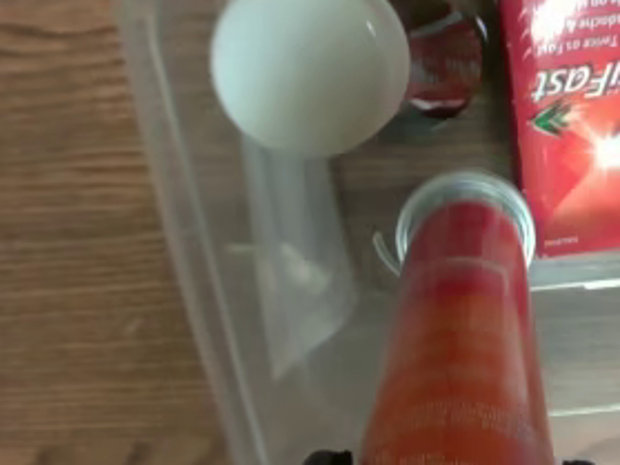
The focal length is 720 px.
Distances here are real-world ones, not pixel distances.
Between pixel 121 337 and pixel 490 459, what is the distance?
0.218m

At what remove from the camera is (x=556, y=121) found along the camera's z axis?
0.598ft

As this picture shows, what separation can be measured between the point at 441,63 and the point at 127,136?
12.0 cm

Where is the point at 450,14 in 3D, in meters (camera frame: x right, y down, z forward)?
(0.035, -0.055, 0.178)

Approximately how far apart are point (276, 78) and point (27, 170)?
0.569 feet

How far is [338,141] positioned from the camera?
4.70 inches

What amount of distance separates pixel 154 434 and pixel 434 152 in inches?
6.06

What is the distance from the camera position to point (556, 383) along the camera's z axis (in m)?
0.245

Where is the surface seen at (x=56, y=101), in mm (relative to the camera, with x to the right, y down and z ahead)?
(-80, -43, 254)

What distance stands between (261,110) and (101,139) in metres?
0.150

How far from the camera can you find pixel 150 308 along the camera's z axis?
0.272 meters

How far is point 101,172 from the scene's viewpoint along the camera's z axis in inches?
10.20

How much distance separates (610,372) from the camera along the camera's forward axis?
0.784 feet

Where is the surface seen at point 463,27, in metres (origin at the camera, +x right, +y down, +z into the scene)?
(0.039, -0.052, 0.180)

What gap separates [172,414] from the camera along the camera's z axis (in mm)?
285

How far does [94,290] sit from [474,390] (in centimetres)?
20.8

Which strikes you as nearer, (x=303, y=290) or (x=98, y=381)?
(x=303, y=290)

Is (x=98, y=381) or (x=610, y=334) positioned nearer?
(x=610, y=334)

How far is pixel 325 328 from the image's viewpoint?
258 mm

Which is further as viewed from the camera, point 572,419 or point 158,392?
point 158,392

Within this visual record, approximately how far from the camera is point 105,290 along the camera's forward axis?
0.274 m
